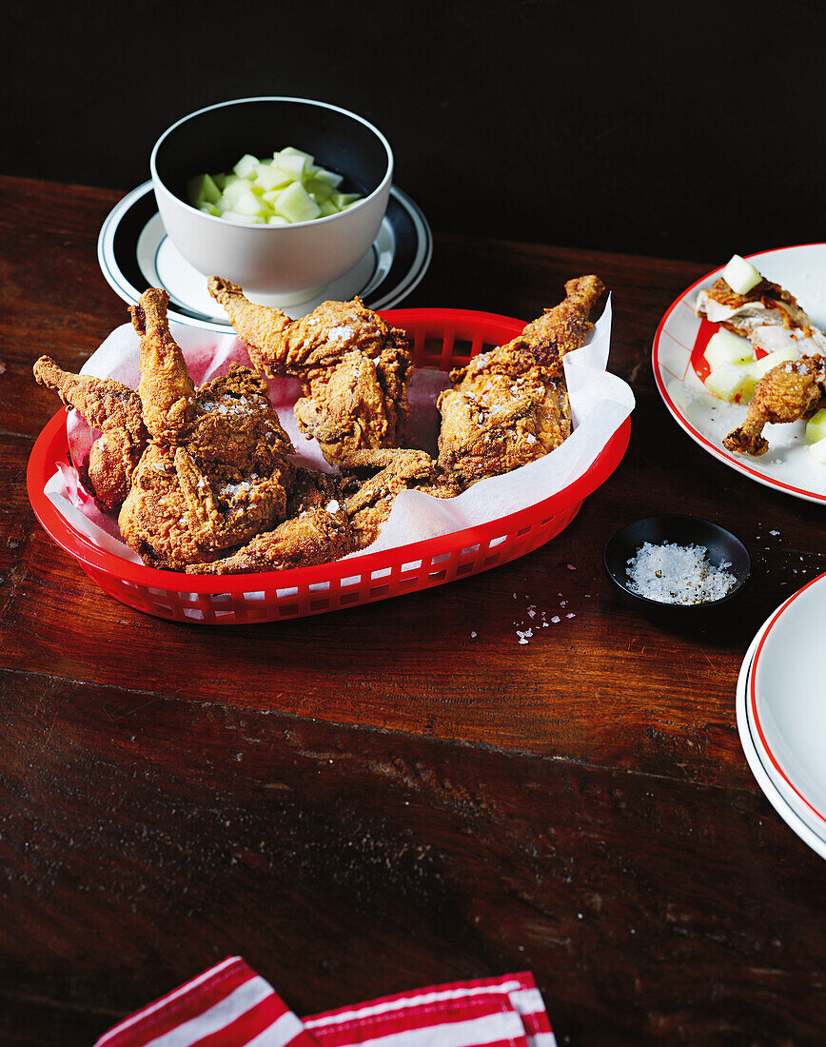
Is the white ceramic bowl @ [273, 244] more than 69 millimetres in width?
Yes
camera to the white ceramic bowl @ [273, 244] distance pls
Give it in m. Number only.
0.632
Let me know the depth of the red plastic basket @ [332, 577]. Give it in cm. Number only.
53.1
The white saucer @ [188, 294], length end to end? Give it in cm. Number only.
16.9
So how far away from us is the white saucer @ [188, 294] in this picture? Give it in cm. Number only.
67.5
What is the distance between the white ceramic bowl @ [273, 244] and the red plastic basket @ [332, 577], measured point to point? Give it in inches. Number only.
7.3
